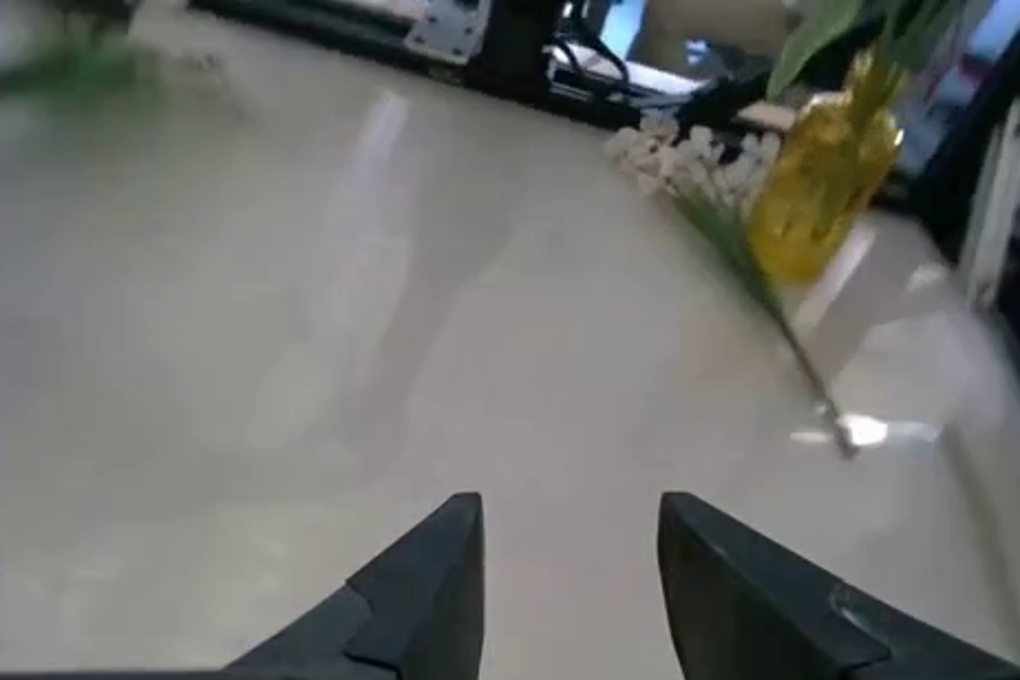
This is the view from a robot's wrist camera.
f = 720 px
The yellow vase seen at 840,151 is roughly 6.2 centimeters across.
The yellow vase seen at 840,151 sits 42.2 centimeters from the camera.
